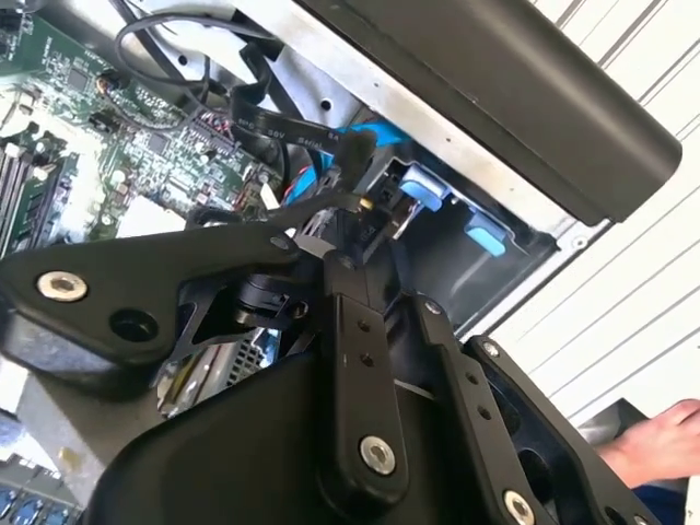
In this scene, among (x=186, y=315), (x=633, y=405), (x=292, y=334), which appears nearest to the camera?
(x=186, y=315)

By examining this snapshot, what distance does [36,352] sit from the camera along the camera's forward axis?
65 mm

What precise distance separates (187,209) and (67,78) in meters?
0.11

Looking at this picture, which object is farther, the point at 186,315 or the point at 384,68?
the point at 384,68

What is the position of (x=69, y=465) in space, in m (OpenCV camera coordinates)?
(-0.042, 0.031, 0.065)

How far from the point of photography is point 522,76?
0.412 feet

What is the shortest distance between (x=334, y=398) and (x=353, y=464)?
1.3 cm

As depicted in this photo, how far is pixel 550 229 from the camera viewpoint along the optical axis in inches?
5.88

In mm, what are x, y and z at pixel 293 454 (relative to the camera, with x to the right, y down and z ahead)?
(-9, 31, 69)

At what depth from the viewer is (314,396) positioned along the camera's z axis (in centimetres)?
8.2

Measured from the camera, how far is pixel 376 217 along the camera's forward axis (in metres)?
0.17

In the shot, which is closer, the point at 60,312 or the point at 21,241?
the point at 60,312

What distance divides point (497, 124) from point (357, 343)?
0.278 ft

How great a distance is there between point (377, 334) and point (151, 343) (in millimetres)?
47

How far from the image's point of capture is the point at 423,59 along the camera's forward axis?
0.406 ft

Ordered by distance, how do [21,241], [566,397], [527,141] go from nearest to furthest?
[527,141] → [21,241] → [566,397]

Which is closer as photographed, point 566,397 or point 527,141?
point 527,141

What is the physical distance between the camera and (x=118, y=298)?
73mm

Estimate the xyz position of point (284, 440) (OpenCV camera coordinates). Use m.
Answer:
(-0.010, 0.029, 0.071)

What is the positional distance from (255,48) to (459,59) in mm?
87

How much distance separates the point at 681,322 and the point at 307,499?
41.8 centimetres

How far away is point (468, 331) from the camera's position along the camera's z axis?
0.588 feet

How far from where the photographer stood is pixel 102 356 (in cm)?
6.4
